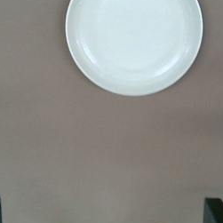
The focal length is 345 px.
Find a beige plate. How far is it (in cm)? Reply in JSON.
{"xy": [133, 26], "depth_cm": 51.4}
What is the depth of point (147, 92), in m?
0.53
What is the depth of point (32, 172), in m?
0.59
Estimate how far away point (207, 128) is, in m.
0.56
